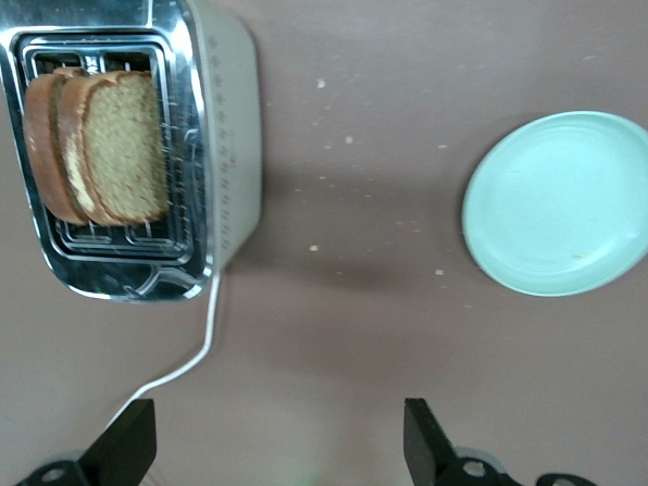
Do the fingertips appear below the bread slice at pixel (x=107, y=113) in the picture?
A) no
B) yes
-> B) yes
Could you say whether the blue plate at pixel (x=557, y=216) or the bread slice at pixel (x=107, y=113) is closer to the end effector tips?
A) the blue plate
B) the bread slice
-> B) the bread slice
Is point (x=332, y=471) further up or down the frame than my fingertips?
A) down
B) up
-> A) down
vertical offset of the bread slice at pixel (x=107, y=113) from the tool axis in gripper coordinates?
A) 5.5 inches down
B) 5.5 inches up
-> B) 5.5 inches up
